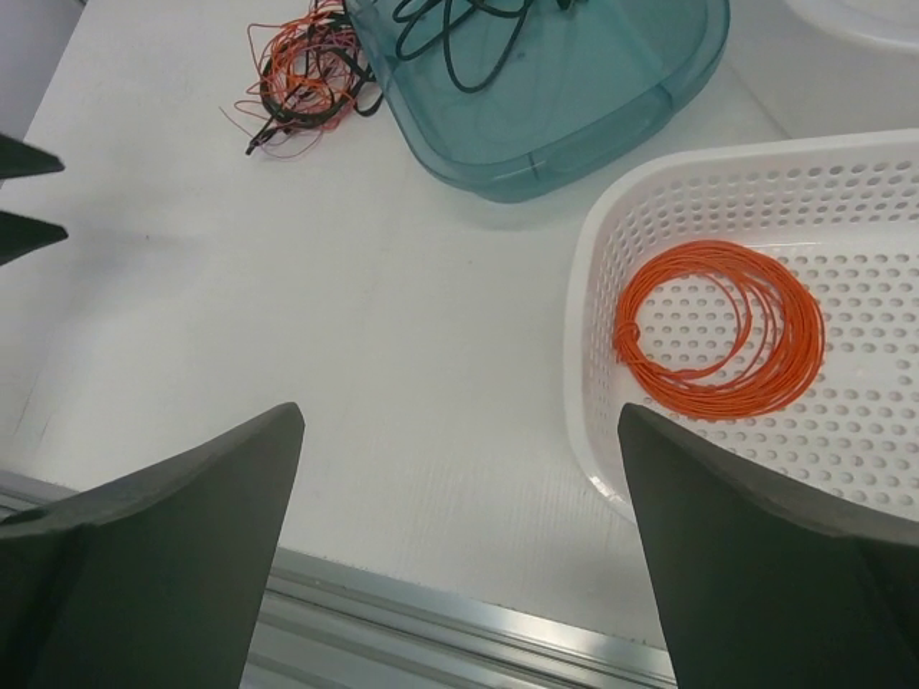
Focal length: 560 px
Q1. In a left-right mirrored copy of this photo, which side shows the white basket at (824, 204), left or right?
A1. left

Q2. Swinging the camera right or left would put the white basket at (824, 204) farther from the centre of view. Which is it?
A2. left

